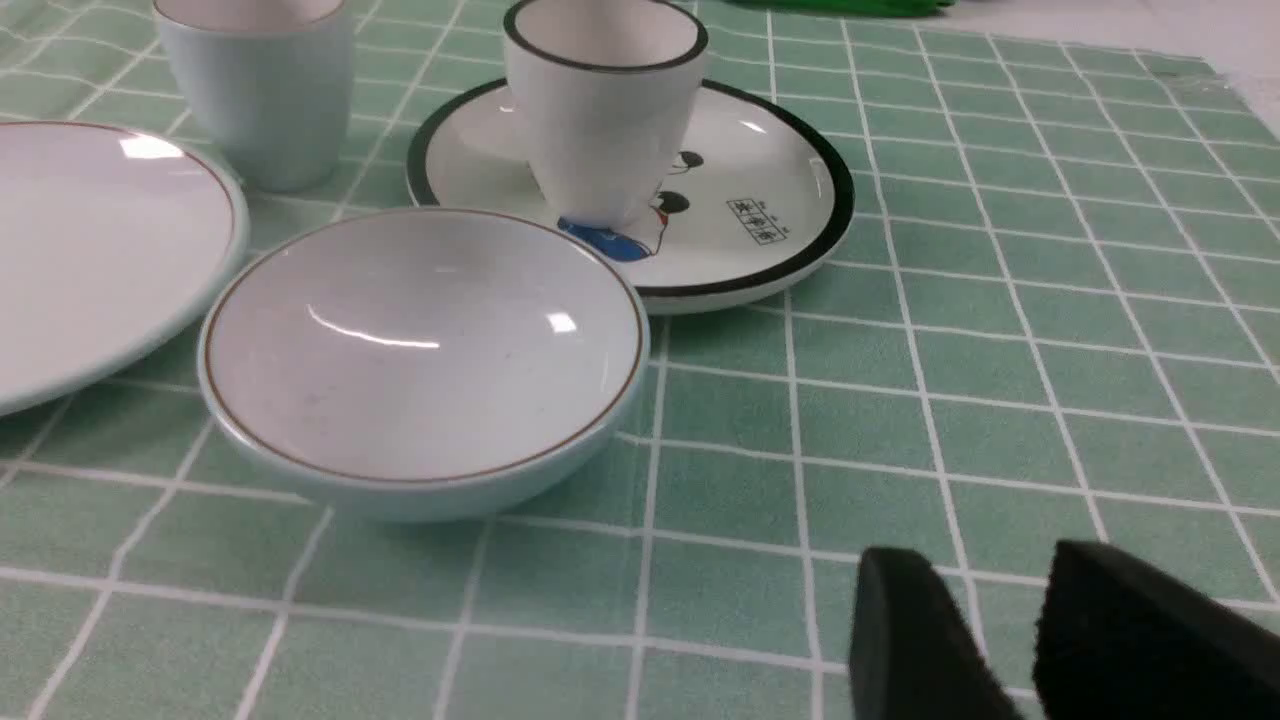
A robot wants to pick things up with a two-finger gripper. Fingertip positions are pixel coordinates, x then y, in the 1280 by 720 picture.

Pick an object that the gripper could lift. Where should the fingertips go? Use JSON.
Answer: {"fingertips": [[145, 402], [421, 399]]}

